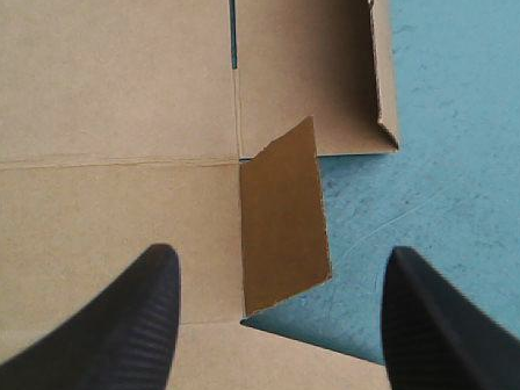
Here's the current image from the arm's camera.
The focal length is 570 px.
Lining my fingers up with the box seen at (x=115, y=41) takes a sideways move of 11 centimetres left.
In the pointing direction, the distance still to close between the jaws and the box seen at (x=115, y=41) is 27 centimetres.
